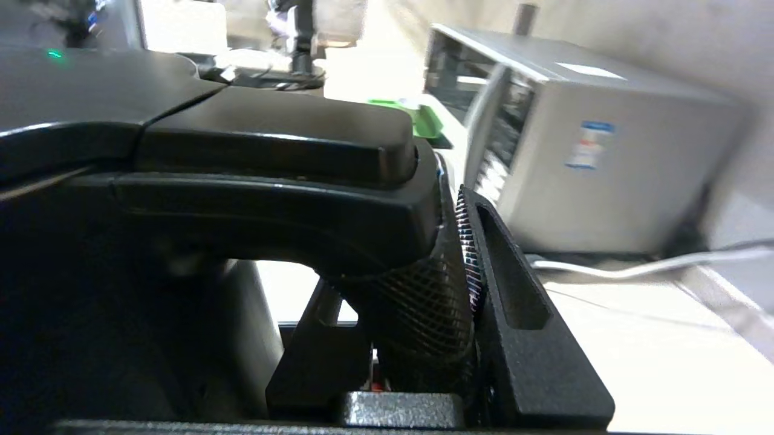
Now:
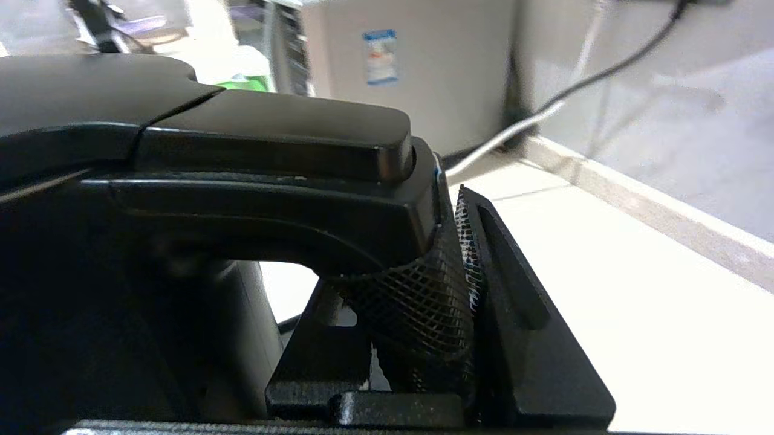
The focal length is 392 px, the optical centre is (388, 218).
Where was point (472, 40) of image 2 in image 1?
[679, 154]
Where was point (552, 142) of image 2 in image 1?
[727, 282]
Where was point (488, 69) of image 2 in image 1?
[680, 185]
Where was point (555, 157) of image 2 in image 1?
[723, 296]
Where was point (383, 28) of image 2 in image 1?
[602, 121]
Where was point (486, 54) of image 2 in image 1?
[685, 171]
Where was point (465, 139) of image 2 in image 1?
[624, 243]
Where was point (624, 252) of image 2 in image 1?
out of view
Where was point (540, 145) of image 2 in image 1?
[708, 278]
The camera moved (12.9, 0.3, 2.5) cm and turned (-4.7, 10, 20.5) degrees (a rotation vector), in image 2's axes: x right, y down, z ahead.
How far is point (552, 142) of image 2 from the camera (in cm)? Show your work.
In image 1: (727, 282)
Lens distortion: small
Corrected for the turn = (727, 282) rotated by (4.7, -10, -20.5) degrees = (619, 148)
Disparity in x = 619 − 552 = 67 px
Pixels from centre = 619 − 388 = 231 px
Depth = (focal length × move right − pixels from centre × move ahead) / disparity = (392 × 12.9 − 231 × 2.5) / 67 = (5056.8 − 577.5) / 67 = 4479.3 / 67 = 66.9 cm
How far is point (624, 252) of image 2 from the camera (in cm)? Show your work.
In image 1: out of view, so can't triangulate
Depth ≈ 49.6 cm
